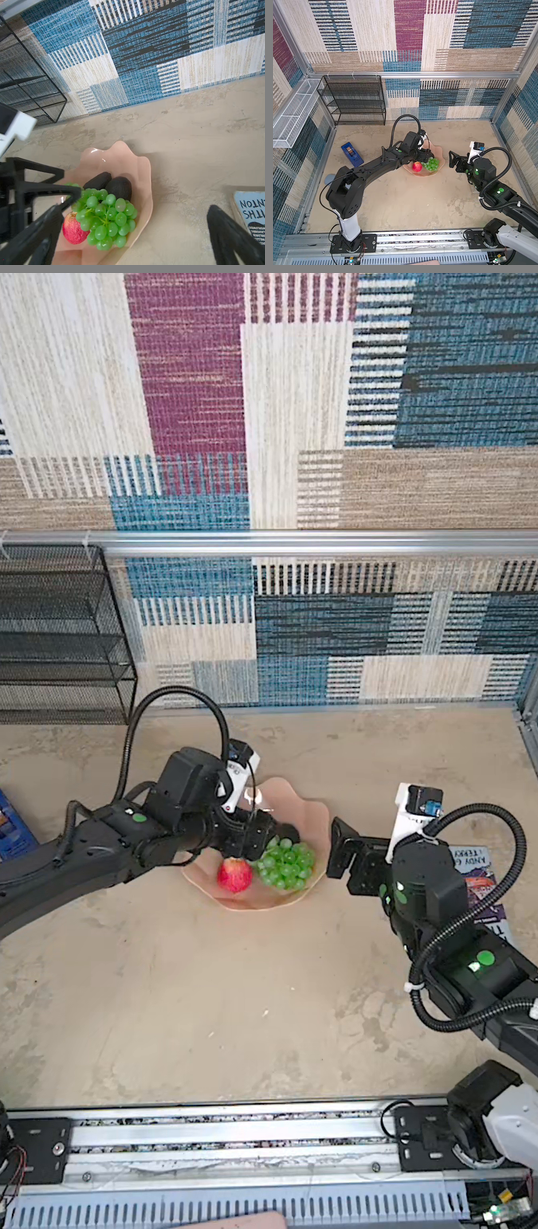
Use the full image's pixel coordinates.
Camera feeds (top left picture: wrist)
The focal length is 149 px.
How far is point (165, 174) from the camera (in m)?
0.363
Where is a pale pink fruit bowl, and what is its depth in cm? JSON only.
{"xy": [131, 160], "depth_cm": 37.0}
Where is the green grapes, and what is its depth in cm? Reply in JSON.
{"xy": [108, 218], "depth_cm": 25.5}
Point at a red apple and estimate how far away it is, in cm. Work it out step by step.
Location: (74, 229)
Endpoints: (65, 217), (82, 241)
Size in the image = sqrt((82 - 65)**2 + (241 - 217)**2) = 29 px
Real size ~ 5.3 cm
Distance from the camera = focal length * real size / size in the image = 149 * 5.3 / 29 = 27.2 cm
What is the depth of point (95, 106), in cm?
65.8
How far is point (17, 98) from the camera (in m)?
0.652
